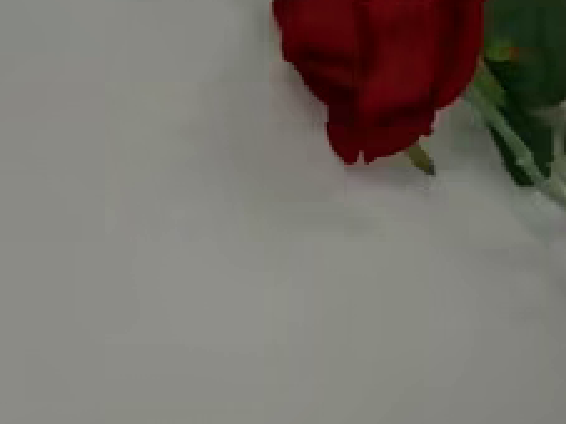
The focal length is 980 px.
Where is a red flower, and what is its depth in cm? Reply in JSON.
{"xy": [392, 28], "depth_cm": 32.8}
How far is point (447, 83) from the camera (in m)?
0.33
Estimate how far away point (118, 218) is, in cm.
34.0
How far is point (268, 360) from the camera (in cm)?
34.9
